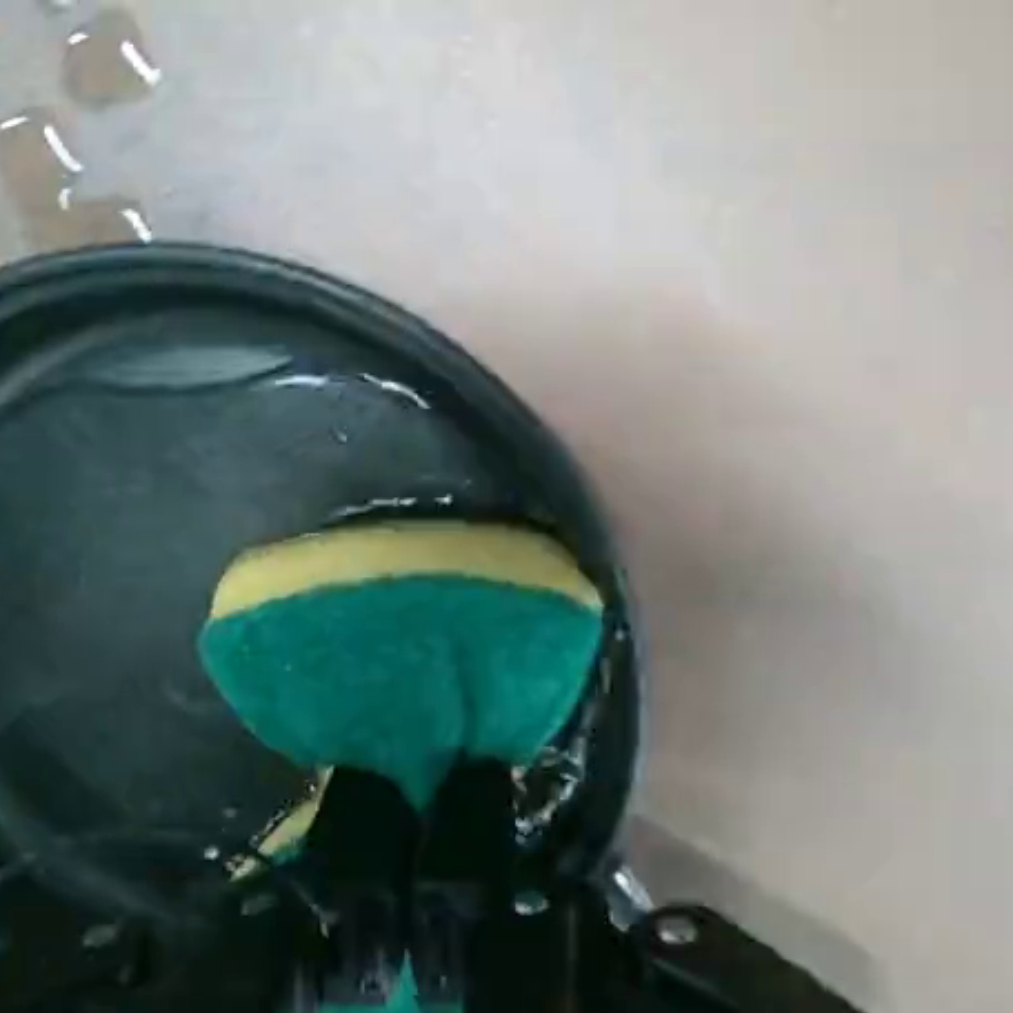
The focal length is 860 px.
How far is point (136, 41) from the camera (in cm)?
15.4
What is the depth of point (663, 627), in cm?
17.6
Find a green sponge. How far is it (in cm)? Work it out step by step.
Position in the image: (394, 649)
Opposite edges: (356, 767), (441, 521)
Span in pixels = √((441 - 356)² + (767 - 521)²) = 260 px
Physical span ≈ 4.4 cm
Distance from the camera = focal length · physical span / span in pixels = 860 · 4.4 / 260 = 14.6 cm
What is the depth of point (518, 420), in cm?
14.6
